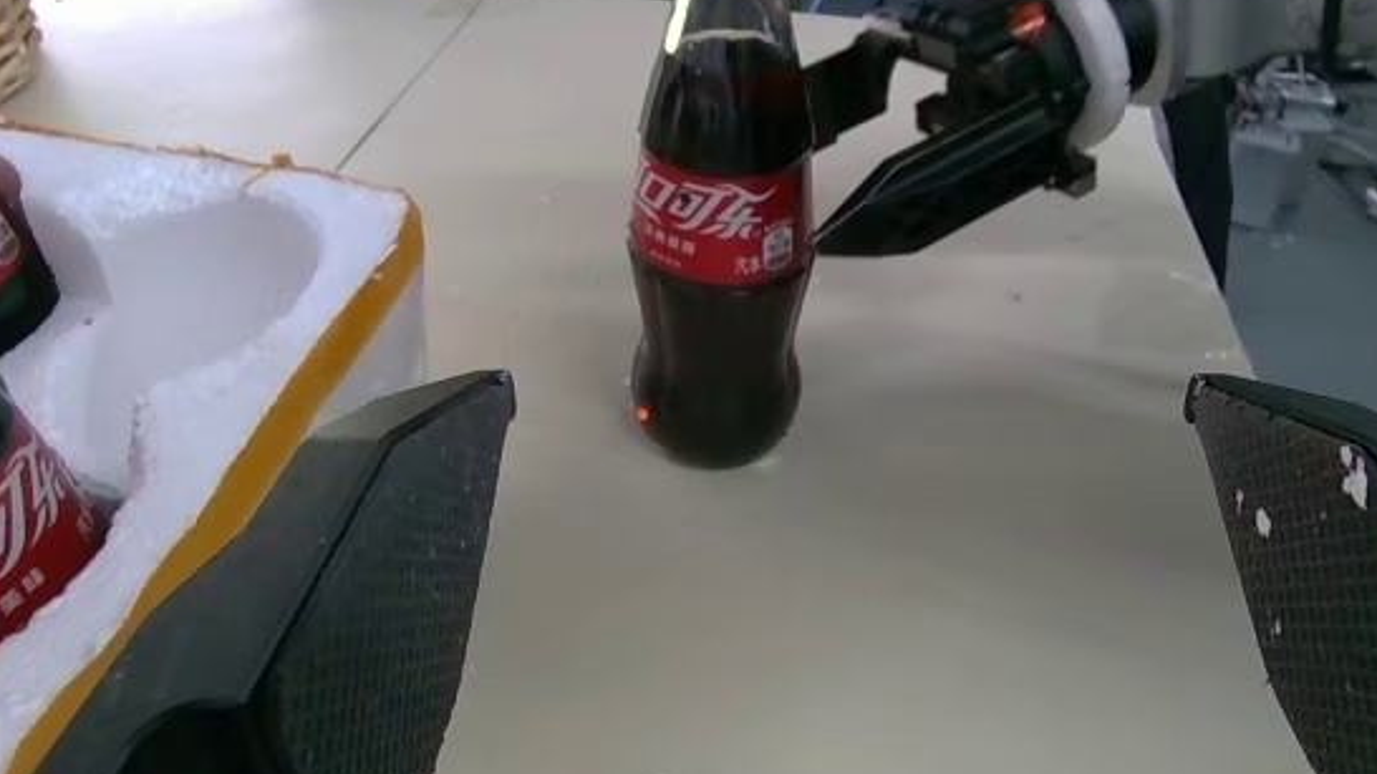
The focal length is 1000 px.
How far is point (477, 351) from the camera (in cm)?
36.9
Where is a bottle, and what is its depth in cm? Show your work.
Pixel: (720, 238)
Edges: (638, 165), (807, 169)
Size in pixels = √((807 − 638)² + (169 − 165)²) = 169 px
Actual size ≈ 4.8 cm
Depth = focal length × actual size / size in pixels = 1000 × 4.8 / 169 = 28.4 cm
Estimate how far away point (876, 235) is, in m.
0.291
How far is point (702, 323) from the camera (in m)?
0.297
